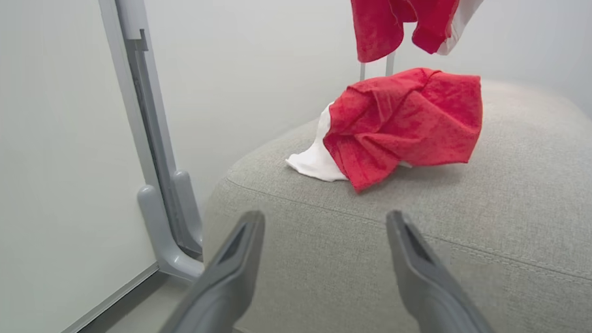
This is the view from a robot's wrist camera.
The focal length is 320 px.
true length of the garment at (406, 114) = 0.173 meters.
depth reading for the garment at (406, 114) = 0.332 meters.
